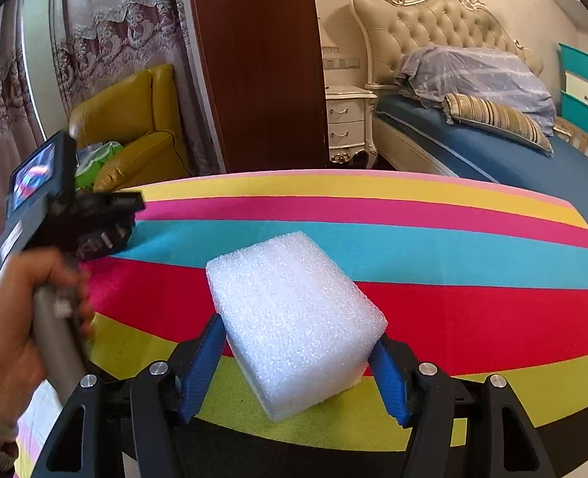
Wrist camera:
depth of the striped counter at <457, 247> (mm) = 174
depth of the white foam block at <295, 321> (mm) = 87
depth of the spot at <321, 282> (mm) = 100
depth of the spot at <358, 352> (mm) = 85
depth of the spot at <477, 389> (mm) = 61
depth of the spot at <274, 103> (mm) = 533
